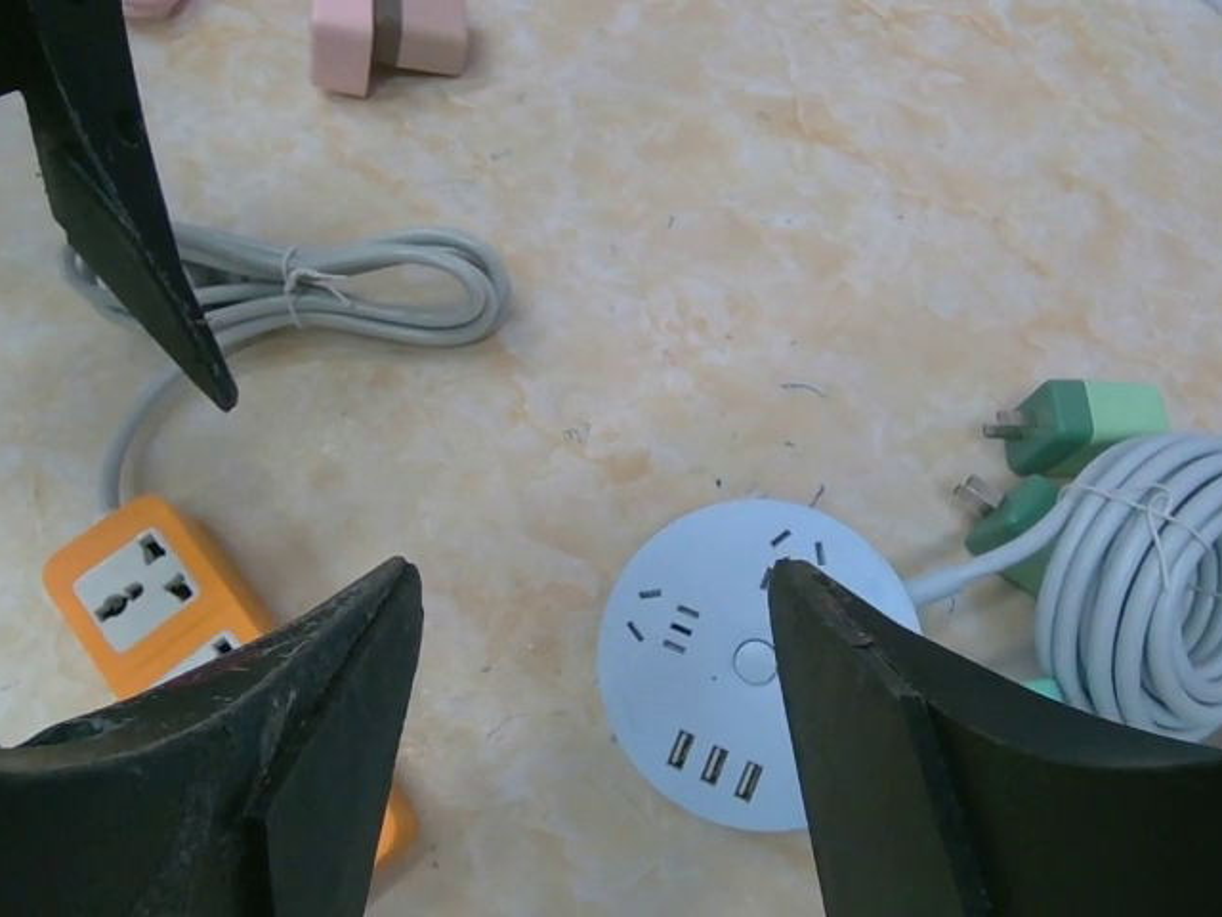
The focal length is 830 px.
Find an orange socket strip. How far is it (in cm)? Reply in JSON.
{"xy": [159, 602], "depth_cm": 28.6}
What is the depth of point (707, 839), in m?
0.291
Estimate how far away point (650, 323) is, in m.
0.369
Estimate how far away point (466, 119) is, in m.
0.411
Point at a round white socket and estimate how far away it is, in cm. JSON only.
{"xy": [686, 639], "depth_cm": 27.8}
